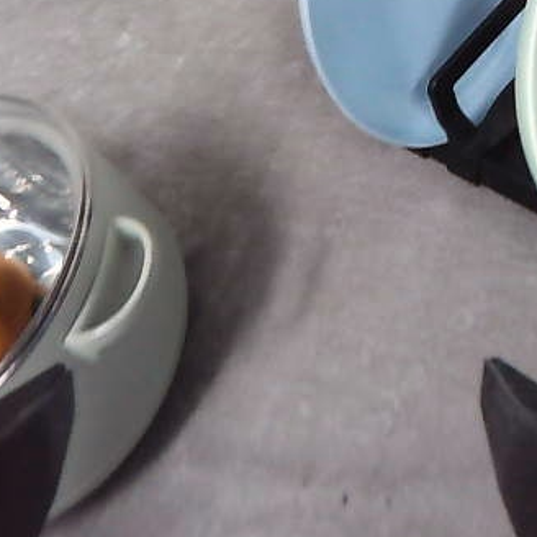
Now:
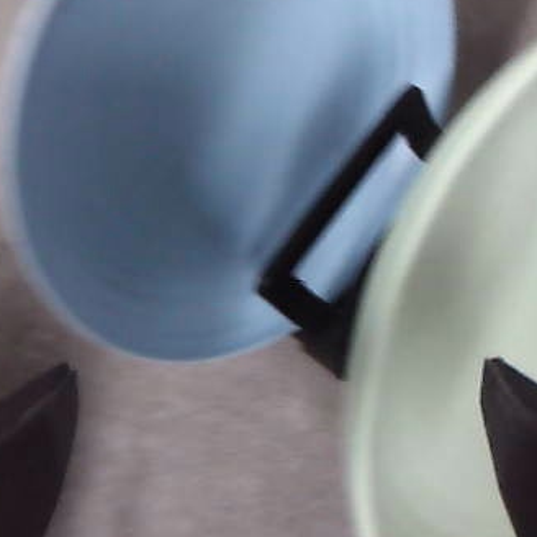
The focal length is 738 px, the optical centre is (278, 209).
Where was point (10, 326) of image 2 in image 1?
[221, 169]
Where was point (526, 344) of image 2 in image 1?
out of view
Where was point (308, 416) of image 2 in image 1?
[451, 209]
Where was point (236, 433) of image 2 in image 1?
[396, 222]
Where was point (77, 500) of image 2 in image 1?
[276, 268]
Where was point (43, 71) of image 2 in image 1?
out of view
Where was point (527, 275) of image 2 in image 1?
out of view
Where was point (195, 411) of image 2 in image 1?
[364, 212]
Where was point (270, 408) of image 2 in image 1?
[422, 206]
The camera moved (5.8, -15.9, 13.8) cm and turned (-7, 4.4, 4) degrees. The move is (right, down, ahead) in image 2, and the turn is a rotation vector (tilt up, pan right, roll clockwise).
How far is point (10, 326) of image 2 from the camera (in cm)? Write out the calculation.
Match in image 1: (221, 169)
Lens distortion: small
With the camera's turn undone = (221, 169) rotated by (7, -4.4, -4) degrees = (156, 83)
Parallax in y = 83 − 326 = -243 px
Pixels from centre = 83 − 209 = -126 px
Depth = (focal length × move down − pixels from centre × move ahead) / parallax = (738 × (-15.9) − (-126) × 13.8) / (-243) = (-11734.2 − (-1738.8)) / (-243) = -9995.4 / (-243) = 41.1 cm
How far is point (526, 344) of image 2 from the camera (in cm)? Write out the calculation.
Match in image 1: out of view, so can't triangulate
Depth by eye ≈ 23.0 cm
